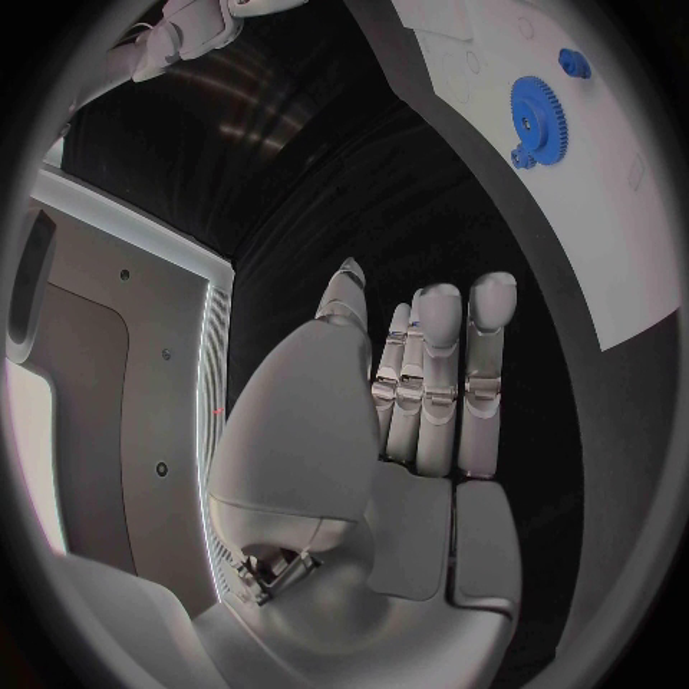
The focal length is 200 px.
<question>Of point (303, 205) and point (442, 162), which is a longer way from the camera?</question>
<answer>point (303, 205)</answer>
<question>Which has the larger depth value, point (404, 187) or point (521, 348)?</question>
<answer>point (404, 187)</answer>
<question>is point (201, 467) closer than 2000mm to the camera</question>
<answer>Yes</answer>
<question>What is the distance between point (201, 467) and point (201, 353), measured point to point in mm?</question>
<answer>576</answer>
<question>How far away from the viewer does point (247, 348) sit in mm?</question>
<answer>993</answer>
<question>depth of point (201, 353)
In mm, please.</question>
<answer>1046</answer>
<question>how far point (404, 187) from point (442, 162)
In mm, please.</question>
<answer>139</answer>
